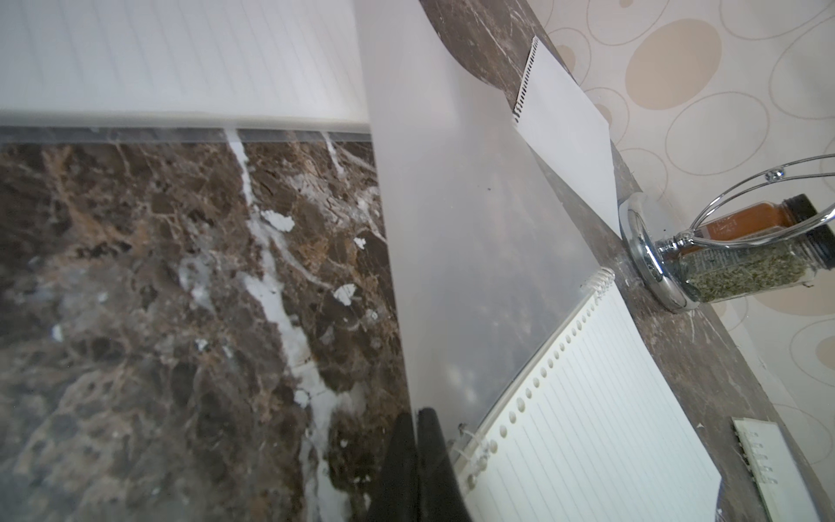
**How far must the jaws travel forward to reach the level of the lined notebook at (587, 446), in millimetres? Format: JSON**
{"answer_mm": 40}

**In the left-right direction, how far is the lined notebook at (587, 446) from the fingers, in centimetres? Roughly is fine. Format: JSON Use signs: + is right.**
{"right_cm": 9}

